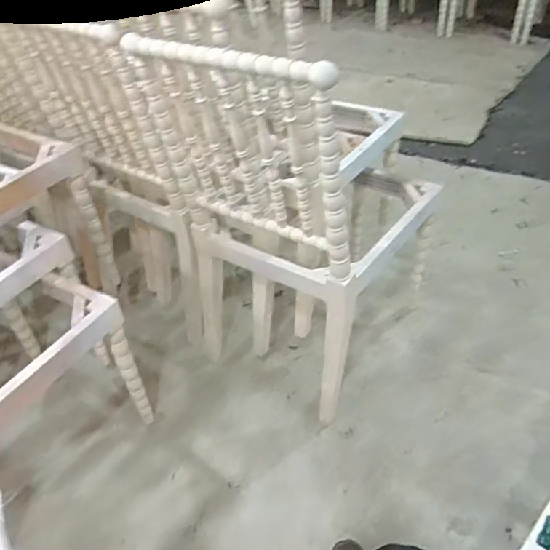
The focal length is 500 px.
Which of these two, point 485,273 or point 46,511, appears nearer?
point 46,511

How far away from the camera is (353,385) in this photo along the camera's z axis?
1.30 metres

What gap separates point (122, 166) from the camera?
123.2 cm

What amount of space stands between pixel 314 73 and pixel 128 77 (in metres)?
0.45

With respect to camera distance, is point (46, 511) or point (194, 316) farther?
point (194, 316)

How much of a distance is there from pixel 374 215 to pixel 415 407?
1.937ft

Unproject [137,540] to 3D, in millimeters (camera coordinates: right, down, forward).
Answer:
(-302, 582, 1084)

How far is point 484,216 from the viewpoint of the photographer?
6.186 ft

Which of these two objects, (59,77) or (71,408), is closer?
(59,77)

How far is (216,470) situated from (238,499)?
0.287ft

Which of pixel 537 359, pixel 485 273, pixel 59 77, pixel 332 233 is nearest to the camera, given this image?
pixel 332 233

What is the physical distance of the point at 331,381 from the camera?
3.783ft

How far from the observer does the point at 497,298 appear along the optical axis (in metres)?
1.41

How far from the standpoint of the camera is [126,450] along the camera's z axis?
1224mm

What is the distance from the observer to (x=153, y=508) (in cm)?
113.0

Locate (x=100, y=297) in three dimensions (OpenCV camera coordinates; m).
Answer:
(-0.359, 0.046, 1.022)

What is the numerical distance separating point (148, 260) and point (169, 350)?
0.936 feet

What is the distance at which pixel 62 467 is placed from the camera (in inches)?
47.86

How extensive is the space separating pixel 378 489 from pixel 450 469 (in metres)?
0.19

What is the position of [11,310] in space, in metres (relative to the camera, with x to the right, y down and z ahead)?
(-0.696, 0.093, 1.308)

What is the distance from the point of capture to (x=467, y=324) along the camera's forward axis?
141.5 centimetres

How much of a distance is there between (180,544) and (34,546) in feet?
0.98

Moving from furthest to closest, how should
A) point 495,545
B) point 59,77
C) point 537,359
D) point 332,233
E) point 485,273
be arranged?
point 485,273, point 537,359, point 59,77, point 495,545, point 332,233
